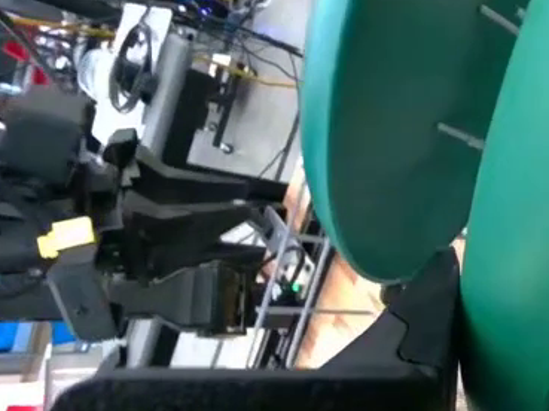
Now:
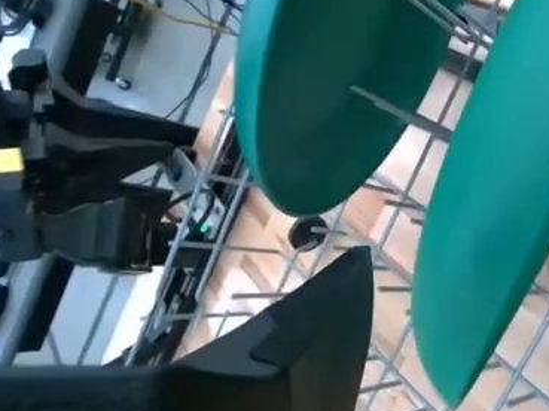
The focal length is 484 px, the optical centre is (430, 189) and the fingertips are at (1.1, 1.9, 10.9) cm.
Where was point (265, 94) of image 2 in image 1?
[334, 140]
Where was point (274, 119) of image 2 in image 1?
[349, 170]
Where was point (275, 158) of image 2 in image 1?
[352, 215]
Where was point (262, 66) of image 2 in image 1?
[329, 108]
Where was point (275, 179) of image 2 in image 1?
[353, 238]
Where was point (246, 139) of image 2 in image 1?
[317, 194]
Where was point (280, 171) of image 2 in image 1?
[358, 230]
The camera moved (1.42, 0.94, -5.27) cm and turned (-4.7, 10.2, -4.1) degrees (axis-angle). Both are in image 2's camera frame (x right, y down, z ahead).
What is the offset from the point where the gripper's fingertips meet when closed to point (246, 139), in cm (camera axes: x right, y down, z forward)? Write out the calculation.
Match in image 1: (317, 194)
Lens distortion: small, but the shift is too small to rely on once the turn is undone
Estimated depth ≈ 22.1 cm
Right of the camera = (x − centre x) × depth ÷ focal length = (246 − 430) × 22.1 ÷ 484 = -8.4 cm
Down from the camera = (y − centre y) × depth ÷ focal length = (139 − 189) × 22.1 ÷ 484 = -2.3 cm
From the fingertips = (right, down, depth) − fingertips = (-8.4, -2.3, 22.1) − (1.1, 1.9, 10.9) = (-9.5, -4.2, 11.2) cm
Would closing now pinch that exact spot? no
